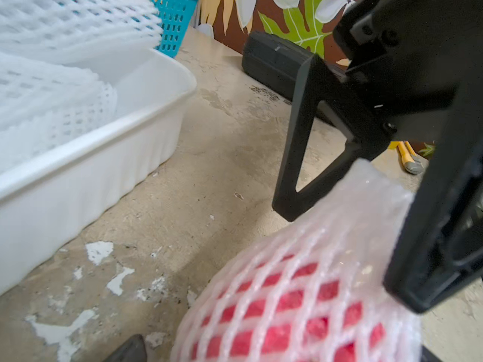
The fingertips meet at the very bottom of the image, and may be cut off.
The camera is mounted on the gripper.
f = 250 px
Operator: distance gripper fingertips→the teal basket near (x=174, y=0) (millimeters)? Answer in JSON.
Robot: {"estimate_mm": 414}
